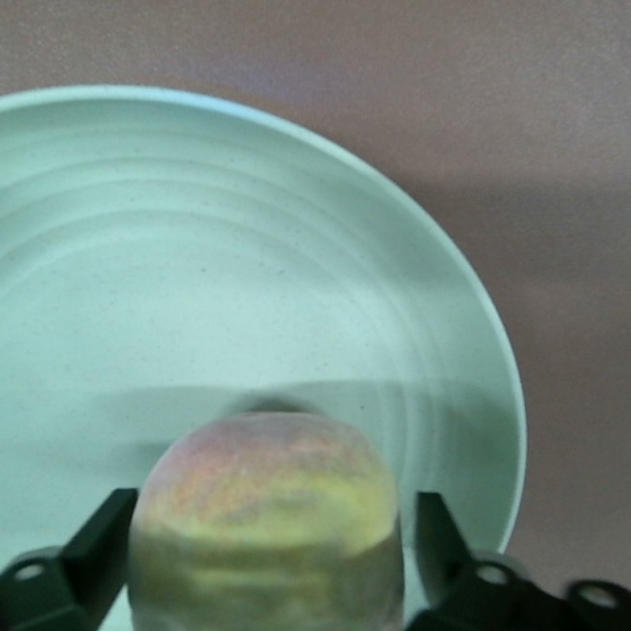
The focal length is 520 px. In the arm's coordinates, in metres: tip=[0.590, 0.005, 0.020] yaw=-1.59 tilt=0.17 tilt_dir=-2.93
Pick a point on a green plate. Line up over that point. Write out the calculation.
Green plate: at (88, 265)
Spot straight below the gripper: (282, 478)
Error right in the picture ≈ -0.057 m
Error up in the picture ≈ 0.076 m
Picture right, in the arm's axes = (cos(yaw), sin(yaw)) = (cos(-1.59), sin(-1.59)) = (-0.019, -1.000)
Picture up, in the arm's axes = (-sin(yaw), cos(yaw)) = (1.000, -0.019)
Move = error right · picture right + error up · picture up = -0.057 · (-0.019, -1.000) + 0.076 · (1.000, -0.019) = (0.077, 0.056) m
Goal = tip + move = (0.590, 0.005) + (0.077, 0.056) = (0.667, 0.061) m
Distance to move = √(0.077² + 0.056²) = 0.095 m
Lined up to begin with (within 0.02 m)? 0.095 ≥ 0.02, so no
